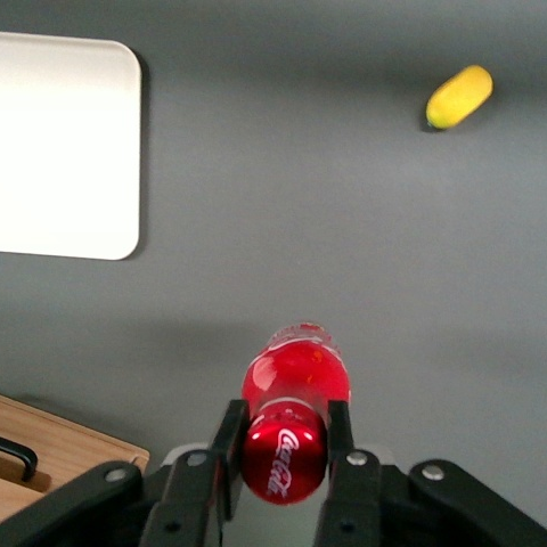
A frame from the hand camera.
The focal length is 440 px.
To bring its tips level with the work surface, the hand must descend 42.9 cm.
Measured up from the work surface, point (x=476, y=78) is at 4.7 cm.
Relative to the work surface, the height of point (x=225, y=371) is 0.0 cm.
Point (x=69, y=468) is 8.5 cm above the work surface.
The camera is 57.4 cm above the work surface.
